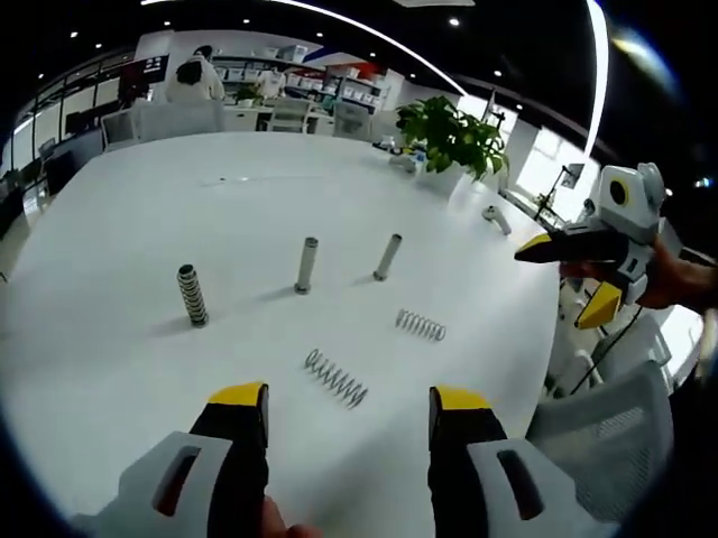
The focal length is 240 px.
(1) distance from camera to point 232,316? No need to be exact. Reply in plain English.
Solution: Measured from the camera, point 232,316 is 18 cm away.
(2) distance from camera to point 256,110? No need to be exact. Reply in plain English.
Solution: Measured from the camera, point 256,110 is 207 cm away.
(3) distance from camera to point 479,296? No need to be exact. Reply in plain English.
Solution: Measured from the camera, point 479,296 is 32 cm away.
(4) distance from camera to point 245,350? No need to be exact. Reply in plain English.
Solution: Measured from the camera, point 245,350 is 17 cm away.
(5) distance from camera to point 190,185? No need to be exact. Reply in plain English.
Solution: Measured from the camera, point 190,185 is 34 cm away.
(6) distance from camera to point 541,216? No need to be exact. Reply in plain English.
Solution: Measured from the camera, point 541,216 is 223 cm away.
